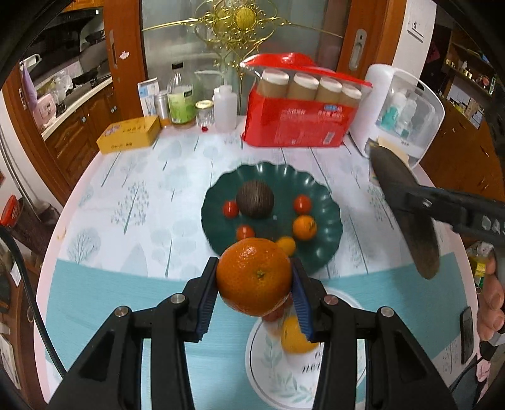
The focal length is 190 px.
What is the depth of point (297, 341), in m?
0.190
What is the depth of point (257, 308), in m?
0.093
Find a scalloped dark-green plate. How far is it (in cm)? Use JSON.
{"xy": [328, 239], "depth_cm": 30.5}
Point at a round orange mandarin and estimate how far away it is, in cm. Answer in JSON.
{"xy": [253, 276], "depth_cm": 9.4}
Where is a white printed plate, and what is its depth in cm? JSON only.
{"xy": [268, 362], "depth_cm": 20.4}
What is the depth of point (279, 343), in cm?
22.1
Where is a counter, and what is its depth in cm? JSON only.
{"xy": [126, 202], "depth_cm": 33.8}
